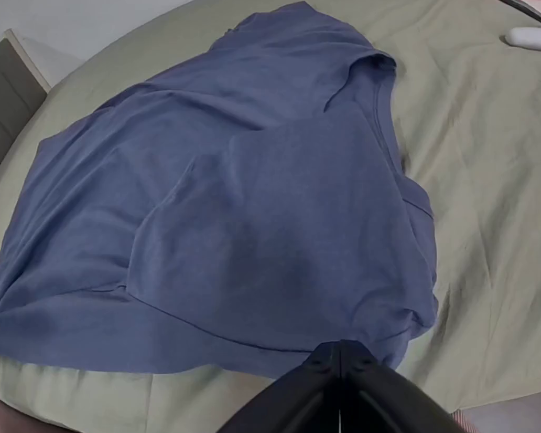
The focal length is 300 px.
Query: does the camera sit more than 400 mm from the point at (x=477, y=186)
True or false?
Result: false
Query: Determine whether the point at (x=156, y=52) or the point at (x=530, y=138) is closer to the camera.
Result: the point at (x=530, y=138)
Query: Distance of the point at (x=418, y=58) from the lens? Roughly is fine.
Result: 284 mm
Query: How much distance separates the camera from the point at (x=348, y=31)? Roughly is fine.
Result: 339 mm
Query: please estimate depth for the point at (x=361, y=248)
Roughly is fine.
Result: 166 mm
Query: What's the distance to the point at (x=349, y=20) from the camera position? Roughly is fine.
Result: 388 mm
Query: In three-dimensional space, how far apart are the point at (x=348, y=31) and the point at (x=349, y=20)? Roughly is fine.
Result: 76 mm
